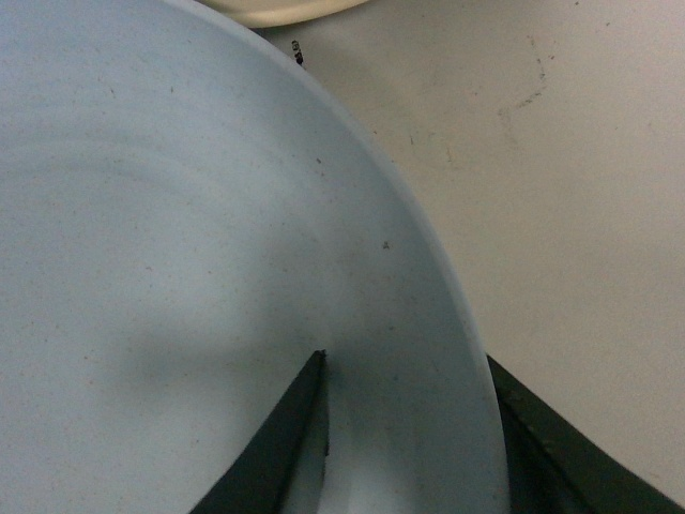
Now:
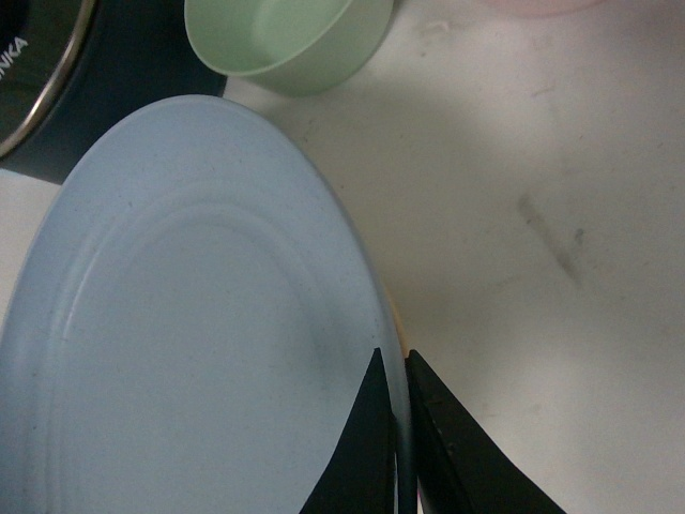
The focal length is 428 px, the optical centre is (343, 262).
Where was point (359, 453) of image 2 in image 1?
on the gripper
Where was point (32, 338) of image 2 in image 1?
out of view
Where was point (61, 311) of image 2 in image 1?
out of view
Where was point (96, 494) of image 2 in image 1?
out of view
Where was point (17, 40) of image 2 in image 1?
out of view
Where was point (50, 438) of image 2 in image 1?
out of view
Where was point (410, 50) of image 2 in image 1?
out of view
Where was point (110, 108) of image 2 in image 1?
out of view
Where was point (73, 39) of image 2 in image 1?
out of view
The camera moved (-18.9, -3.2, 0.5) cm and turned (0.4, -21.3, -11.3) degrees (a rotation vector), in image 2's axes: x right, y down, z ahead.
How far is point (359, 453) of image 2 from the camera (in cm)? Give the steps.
Same point in image 1: it moves with the camera, so can't triangulate
Estimated depth ≈ 6.8 cm
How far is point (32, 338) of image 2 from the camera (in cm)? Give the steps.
Same point in image 1: out of view, so can't triangulate
Estimated depth ≈ 20.6 cm
